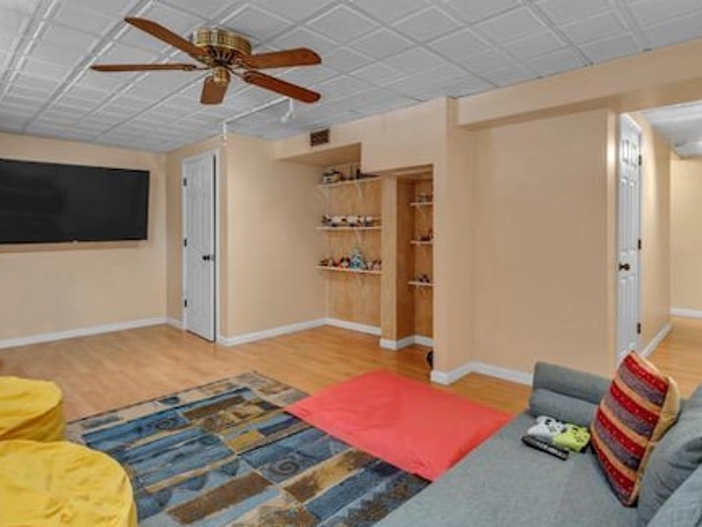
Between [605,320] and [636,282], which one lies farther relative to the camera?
[636,282]

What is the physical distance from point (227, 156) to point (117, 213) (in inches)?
71.5

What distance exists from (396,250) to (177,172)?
3.24 m

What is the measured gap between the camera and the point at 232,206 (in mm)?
5080

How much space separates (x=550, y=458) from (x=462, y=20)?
2.22 meters

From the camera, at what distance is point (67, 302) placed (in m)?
5.56

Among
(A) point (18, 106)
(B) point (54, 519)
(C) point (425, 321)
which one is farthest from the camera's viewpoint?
(C) point (425, 321)

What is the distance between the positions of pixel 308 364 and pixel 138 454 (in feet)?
6.39

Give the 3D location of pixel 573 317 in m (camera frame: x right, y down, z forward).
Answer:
(1.83, 0.43, 3.53)

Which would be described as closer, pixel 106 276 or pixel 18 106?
pixel 18 106

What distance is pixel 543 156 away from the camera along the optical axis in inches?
141

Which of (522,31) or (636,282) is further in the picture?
(636,282)

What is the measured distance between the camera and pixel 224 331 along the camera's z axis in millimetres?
5156

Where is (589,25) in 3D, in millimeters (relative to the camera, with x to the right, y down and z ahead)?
(1358, -1359, 2334)

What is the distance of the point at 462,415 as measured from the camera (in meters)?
3.11

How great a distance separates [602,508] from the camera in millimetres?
1458

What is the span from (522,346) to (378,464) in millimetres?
1923

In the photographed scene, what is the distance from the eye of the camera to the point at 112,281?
5899 mm

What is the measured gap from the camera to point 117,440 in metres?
2.88

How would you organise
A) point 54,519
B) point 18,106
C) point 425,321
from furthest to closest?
point 425,321, point 18,106, point 54,519

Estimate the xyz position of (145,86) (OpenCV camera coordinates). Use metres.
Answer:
(-1.63, -1.41, 3.43)

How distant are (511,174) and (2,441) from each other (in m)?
3.81

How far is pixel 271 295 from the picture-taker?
5556 mm
